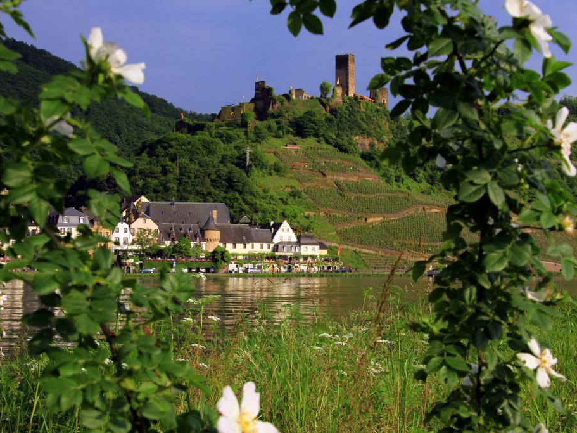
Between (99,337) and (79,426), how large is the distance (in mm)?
1483

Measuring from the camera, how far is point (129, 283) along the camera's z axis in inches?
53.0

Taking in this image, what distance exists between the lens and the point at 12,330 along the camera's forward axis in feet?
31.9

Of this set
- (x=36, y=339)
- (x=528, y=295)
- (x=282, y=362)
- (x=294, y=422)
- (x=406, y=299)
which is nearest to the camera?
(x=36, y=339)

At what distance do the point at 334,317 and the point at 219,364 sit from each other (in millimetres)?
8004

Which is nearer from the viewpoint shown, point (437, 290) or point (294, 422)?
point (437, 290)

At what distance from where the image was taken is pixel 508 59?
1396mm

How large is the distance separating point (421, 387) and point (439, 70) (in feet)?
9.94

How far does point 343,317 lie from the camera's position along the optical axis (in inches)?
335

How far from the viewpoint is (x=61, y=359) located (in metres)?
1.25

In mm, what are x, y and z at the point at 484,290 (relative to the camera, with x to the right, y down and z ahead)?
(462, 174, 1532)

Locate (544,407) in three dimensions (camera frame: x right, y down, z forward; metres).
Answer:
(1.59, 1.18, 4.02)

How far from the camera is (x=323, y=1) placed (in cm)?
157

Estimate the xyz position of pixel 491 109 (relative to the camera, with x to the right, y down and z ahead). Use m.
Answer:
(0.47, -0.25, 1.50)

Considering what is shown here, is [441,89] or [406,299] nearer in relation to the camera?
[441,89]

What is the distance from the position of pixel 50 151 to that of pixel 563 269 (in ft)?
3.63

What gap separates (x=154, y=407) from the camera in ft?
4.14

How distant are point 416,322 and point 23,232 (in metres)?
0.93

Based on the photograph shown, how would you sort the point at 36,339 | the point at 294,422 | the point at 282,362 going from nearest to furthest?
the point at 36,339 → the point at 294,422 → the point at 282,362

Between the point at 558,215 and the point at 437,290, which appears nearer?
the point at 558,215

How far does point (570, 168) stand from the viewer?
1439 millimetres

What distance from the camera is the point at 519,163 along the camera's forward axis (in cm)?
151

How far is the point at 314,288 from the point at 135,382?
6233 millimetres
